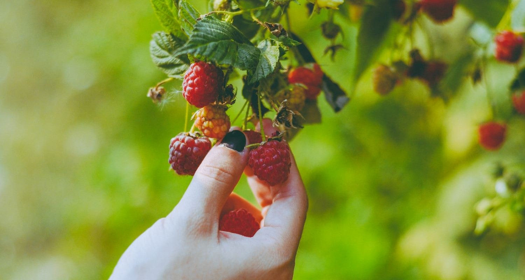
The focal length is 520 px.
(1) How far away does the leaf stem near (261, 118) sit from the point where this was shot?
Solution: 25.6 cm
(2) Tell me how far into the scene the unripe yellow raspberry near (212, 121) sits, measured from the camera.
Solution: 26.2 cm
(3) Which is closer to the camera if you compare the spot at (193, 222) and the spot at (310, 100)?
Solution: The spot at (193, 222)
